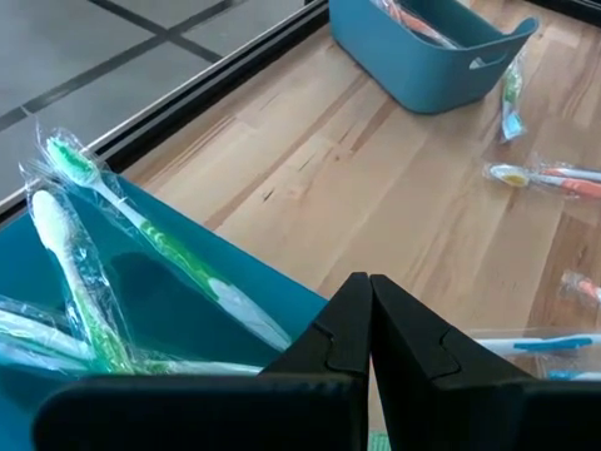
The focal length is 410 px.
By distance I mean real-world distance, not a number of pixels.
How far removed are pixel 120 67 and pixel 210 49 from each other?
1.349ft

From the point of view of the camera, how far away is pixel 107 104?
1.69 metres

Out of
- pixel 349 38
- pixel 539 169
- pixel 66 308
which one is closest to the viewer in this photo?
pixel 66 308

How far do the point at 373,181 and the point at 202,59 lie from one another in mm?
1814

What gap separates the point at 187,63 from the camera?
6.226ft

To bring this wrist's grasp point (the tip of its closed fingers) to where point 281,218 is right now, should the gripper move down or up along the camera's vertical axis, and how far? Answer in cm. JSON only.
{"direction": "up", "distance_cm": 2.5}

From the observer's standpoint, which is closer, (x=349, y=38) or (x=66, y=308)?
(x=66, y=308)

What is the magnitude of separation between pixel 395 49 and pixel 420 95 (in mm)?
48

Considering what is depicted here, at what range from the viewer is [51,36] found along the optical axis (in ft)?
6.44

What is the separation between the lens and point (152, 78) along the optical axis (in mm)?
1814

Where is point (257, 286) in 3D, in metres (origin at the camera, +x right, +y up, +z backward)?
(-0.023, -0.033, -0.222)

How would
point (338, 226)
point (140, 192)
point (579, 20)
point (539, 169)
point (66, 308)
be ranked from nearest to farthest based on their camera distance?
point (66, 308)
point (140, 192)
point (338, 226)
point (539, 169)
point (579, 20)

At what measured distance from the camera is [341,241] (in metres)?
0.30

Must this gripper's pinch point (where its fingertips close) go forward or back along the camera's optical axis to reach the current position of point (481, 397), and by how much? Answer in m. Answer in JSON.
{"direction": "back", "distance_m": 0.066}

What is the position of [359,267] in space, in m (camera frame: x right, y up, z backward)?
(0.043, -0.030, -0.289)

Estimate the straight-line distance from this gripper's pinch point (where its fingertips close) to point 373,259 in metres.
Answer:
0.19

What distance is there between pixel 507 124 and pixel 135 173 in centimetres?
34.1

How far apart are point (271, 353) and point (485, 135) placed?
293 mm

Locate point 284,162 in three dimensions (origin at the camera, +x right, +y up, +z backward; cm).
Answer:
(-1.3, 5.4, -34.9)

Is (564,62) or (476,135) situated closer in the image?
(476,135)

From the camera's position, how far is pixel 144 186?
0.33 m

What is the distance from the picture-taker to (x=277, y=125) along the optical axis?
0.38 metres

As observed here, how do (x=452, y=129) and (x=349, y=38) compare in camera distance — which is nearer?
(x=452, y=129)

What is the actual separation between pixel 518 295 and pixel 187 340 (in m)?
0.23

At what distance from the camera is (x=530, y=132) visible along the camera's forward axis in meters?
0.39

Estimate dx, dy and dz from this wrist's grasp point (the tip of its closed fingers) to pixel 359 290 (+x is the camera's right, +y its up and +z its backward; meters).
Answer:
(-0.005, 0.005, 0.016)

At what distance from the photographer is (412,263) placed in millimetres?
293
